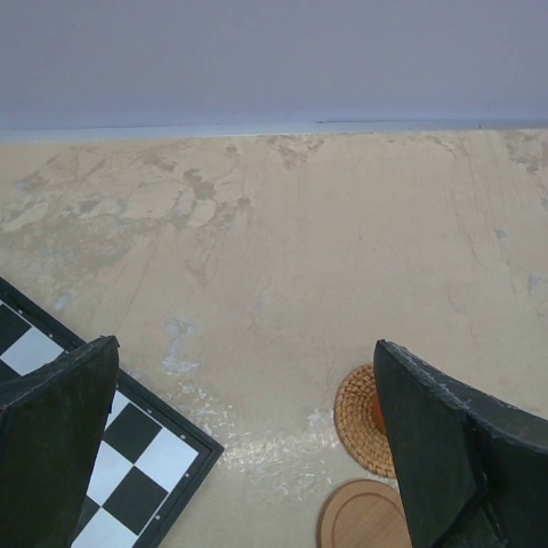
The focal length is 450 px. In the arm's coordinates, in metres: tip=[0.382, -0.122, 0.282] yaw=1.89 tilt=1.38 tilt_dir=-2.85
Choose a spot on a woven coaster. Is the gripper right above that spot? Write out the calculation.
Woven coaster: at (362, 440)
Spot straight below the gripper: (207, 462)
Offset right in the picture ≈ 0.138 m
Offset up in the picture ≈ 0.024 m
Picture right, in the arm's axes = (cos(yaw), sin(yaw)) = (cos(1.89), sin(1.89)) = (-0.314, 0.949)
Picture up, in the arm's axes = (-sin(yaw), cos(yaw)) = (-0.949, -0.314)
Move = offset right * picture right + offset up * picture up = 0.138 * (-0.314, 0.949) + 0.024 * (-0.949, -0.314) = (-0.066, 0.123) m
New position = tip + move = (0.382, -0.122) + (-0.066, 0.123) = (0.316, 0.001) m
Distance to move = sqrt((-0.066)^2 + 0.123^2) = 0.140 m
Lined up (within 0.02 m)? 0.140 >= 0.02, so no
